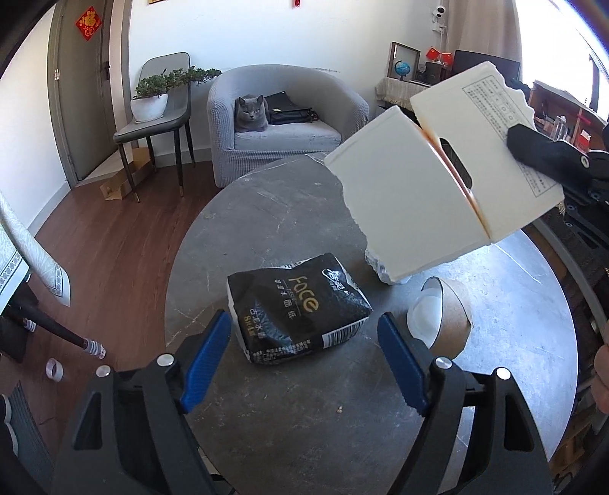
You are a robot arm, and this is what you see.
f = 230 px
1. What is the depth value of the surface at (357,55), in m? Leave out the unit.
1.114
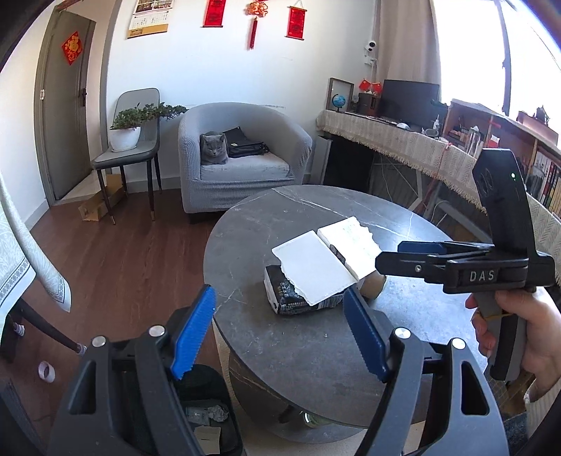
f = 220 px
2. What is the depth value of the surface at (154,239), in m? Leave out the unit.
1.043
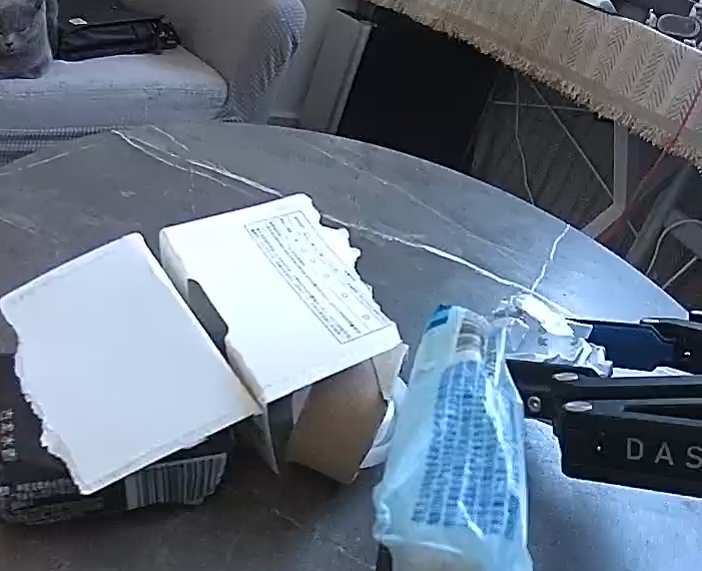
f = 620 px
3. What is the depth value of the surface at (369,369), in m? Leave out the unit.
0.174
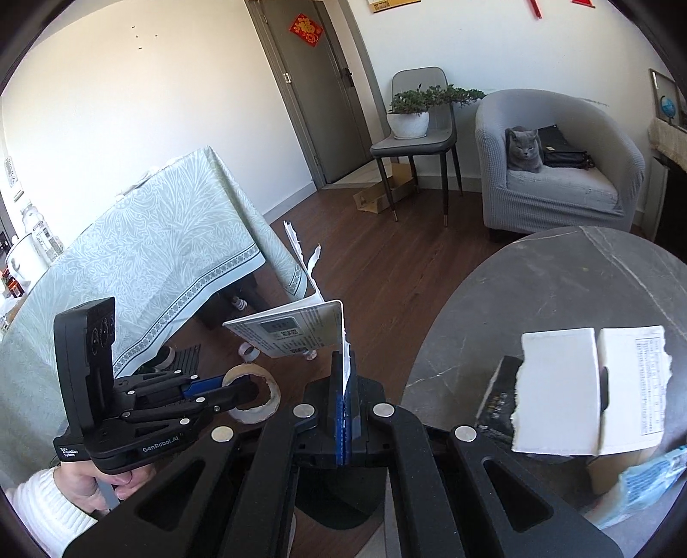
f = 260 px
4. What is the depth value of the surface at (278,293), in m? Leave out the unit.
1.240
